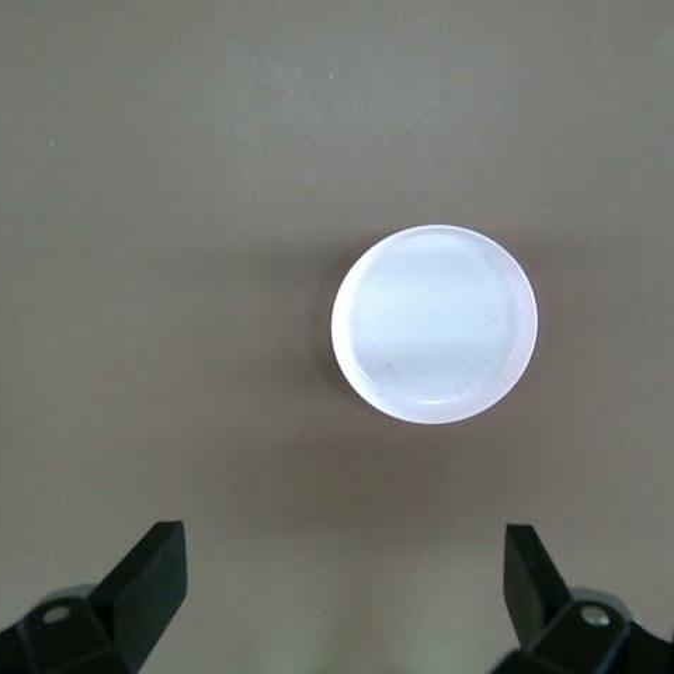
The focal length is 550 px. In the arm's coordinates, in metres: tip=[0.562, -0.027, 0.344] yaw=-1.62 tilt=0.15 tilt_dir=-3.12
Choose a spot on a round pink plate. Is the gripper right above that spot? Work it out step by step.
Round pink plate: pixel (434, 323)
Where the gripper would land: (366, 305)
Offset right in the image ≈ 0.063 m
Offset up in the image ≈ -0.018 m
Image right, in the arm's axes = (cos(yaw), sin(yaw)) = (cos(-1.62), sin(-1.62)) = (-0.049, -0.999)
Image up, in the arm's axes = (-sin(yaw), cos(yaw)) = (0.999, -0.049)
Move = offset right × image right + offset up × image up = 0.063 × (-0.049, -0.999) + (-0.018) × (0.999, -0.049) = (-0.021, -0.062) m
Target = tip + move = (0.562, -0.027) + (-0.021, -0.062) = (0.541, -0.089) m
Distance to move = √((-0.021)² + (-0.062)²) = 0.065 m
Lined up (within 0.02 m)? 0.065 ≥ 0.02, so no
